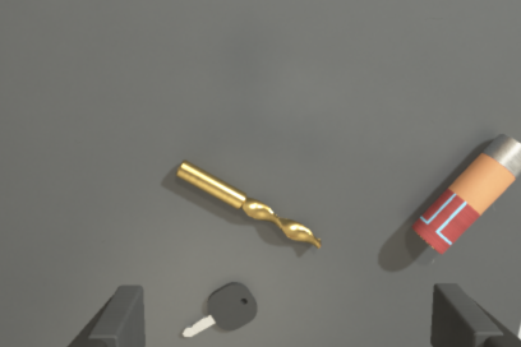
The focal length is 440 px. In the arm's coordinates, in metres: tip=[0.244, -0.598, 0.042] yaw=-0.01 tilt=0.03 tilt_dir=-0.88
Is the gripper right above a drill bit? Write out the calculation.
Drill bit: pixel (243, 202)
Where the gripper would land: (269, 197)
Error right in the picture ≈ -0.015 m
Error up in the picture ≈ 0.001 m
Picture right, in the arm's axes = (cos(yaw), sin(yaw)) = (cos(-0.01), sin(-0.01)) = (1.000, -0.010)
Picture up, in the arm's axes = (-sin(yaw), cos(yaw)) = (0.010, 1.000)
Move = error right * picture right + error up * picture up = -0.015 * (1.000, -0.010) + 0.001 * (0.010, 1.000) = (-0.015, 0.001) m
New position = tip + move = (0.244, -0.598) + (-0.015, 0.001) = (0.229, -0.597) m
Distance to move = sqrt((-0.015)^2 + 0.001^2) = 0.015 m
Lined up (within 0.02 m)? 0.015 < 0.02, so yes
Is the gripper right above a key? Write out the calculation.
Key: pixel (226, 309)
Where the gripper would land: (269, 197)
Error right in the picture ≈ -0.025 m
Error up in the picture ≈ -0.065 m
Picture right, in the arm's axes = (cos(yaw), sin(yaw)) = (cos(-0.01), sin(-0.01)) = (1.000, -0.010)
Picture up, in the arm's axes = (-sin(yaw), cos(yaw)) = (0.010, 1.000)
Move = error right * picture right + error up * picture up = -0.025 * (1.000, -0.010) + (-0.065) * (0.010, 1.000) = (-0.026, -0.065) m
New position = tip + move = (0.244, -0.598) + (-0.026, -0.065) = (0.218, -0.663) m
Distance to move = sqrt((-0.026)^2 + (-0.065)^2) = 0.070 m
Lined up (within 0.02 m)? 0.070 >= 0.02, so no
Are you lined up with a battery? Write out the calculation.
Battery: pixel (473, 191)
Where the gripper would land: (269, 197)
Error right in the picture ≈ 0.105 m
Error up in the picture ≈ 0.008 m
Picture right, in the arm's axes = (cos(yaw), sin(yaw)) = (cos(-0.01), sin(-0.01)) = (1.000, -0.010)
Picture up, in the arm's axes = (-sin(yaw), cos(yaw)) = (0.010, 1.000)
Move = error right * picture right + error up * picture up = 0.105 * (1.000, -0.010) + 0.008 * (0.010, 1.000) = (0.105, 0.007) m
New position = tip + move = (0.244, -0.598) + (0.105, 0.007) = (0.349, -0.591) m
Distance to move = sqrt(0.105^2 + 0.007^2) = 0.105 m
Lined up (within 0.02 m)? 0.105 >= 0.02, so no
